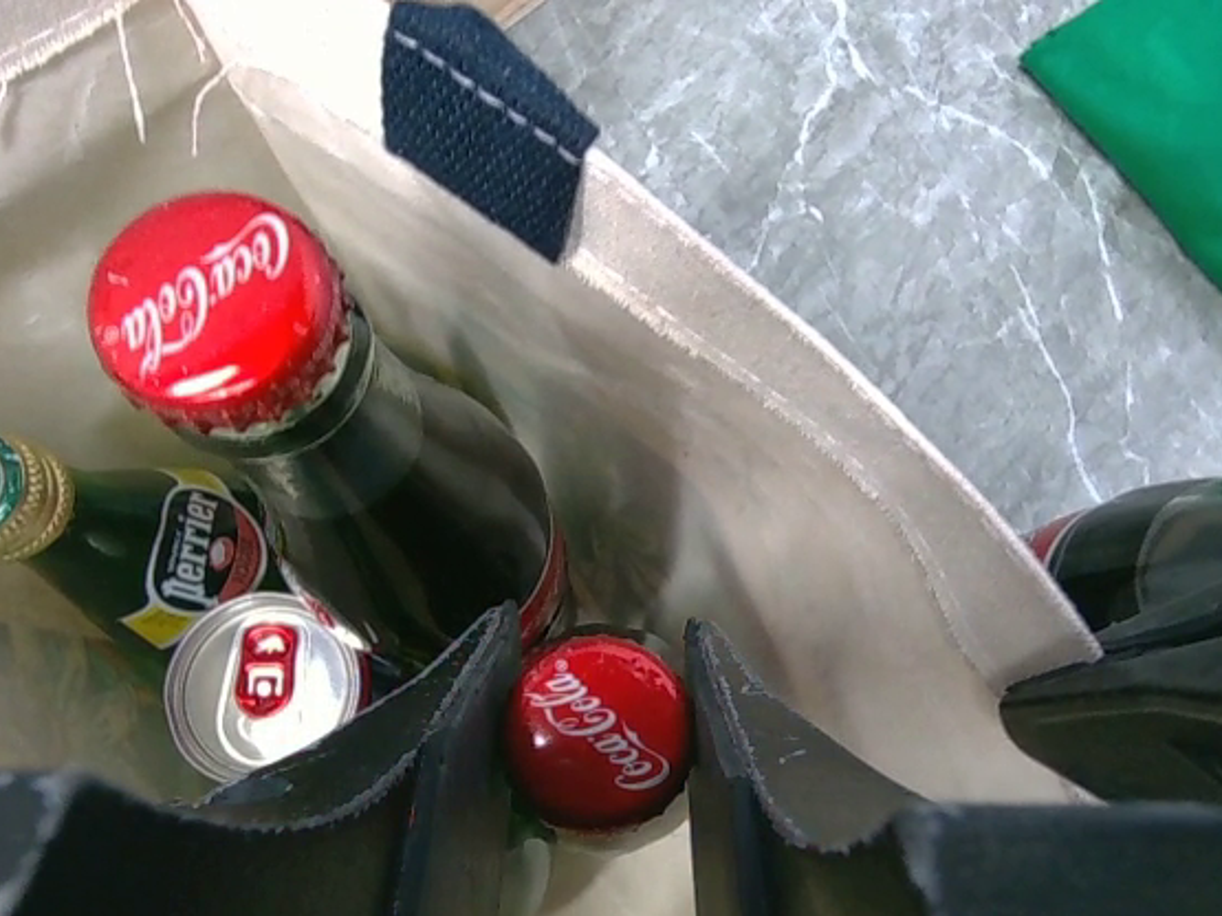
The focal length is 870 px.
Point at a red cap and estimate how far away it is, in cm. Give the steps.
Location: (216, 313)
Opposite edges: (89, 310), (342, 310)
Size in the image = 342 - 89 = 253 px
Actual size: about 2.6 cm
Distance from the camera = focal length * actual size / size in the image = 870 * 2.6 / 253 = 8.9 cm
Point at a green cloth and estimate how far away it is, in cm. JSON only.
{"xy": [1214, 100], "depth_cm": 40.4}
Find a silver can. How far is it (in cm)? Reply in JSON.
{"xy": [260, 681], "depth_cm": 22.8}
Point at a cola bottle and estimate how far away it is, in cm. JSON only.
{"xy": [408, 505], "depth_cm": 14.4}
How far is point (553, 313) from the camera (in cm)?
18.4
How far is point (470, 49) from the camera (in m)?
0.128
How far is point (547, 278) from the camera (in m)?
0.168
